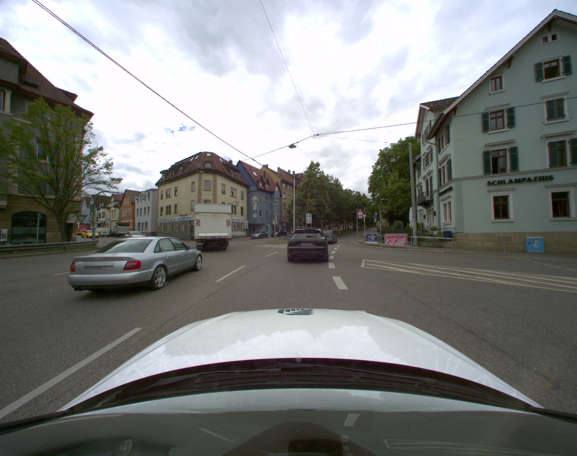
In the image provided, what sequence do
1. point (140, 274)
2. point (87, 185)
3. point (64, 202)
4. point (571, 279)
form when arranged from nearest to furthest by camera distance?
1. point (140, 274)
2. point (571, 279)
3. point (64, 202)
4. point (87, 185)

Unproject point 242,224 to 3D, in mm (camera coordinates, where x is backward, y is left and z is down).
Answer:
(-44904, 10339, -444)

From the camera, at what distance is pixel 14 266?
32.5 ft

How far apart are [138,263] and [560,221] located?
24210mm

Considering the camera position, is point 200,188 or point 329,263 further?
point 200,188

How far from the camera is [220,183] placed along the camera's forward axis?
122 ft

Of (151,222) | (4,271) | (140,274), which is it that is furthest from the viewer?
(151,222)

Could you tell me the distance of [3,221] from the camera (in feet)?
59.7

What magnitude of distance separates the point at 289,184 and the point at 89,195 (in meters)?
45.1

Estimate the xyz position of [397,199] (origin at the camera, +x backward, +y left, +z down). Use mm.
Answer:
(-35322, -17168, -4391)

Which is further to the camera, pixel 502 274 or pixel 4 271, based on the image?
pixel 4 271

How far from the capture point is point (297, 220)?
1390 inches

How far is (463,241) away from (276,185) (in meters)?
40.0

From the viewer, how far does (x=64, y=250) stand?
15673mm

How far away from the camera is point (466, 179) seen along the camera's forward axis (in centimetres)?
1724

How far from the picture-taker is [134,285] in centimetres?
474

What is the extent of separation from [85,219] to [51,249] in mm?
6016

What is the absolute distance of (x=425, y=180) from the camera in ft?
86.6

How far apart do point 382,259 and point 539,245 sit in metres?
13.1

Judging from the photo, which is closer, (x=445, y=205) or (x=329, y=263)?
(x=329, y=263)

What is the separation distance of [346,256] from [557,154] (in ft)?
68.1

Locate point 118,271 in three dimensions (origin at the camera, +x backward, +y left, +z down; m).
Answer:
(-4.70, 3.79, 0.95)

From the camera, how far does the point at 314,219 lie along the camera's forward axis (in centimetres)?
3579
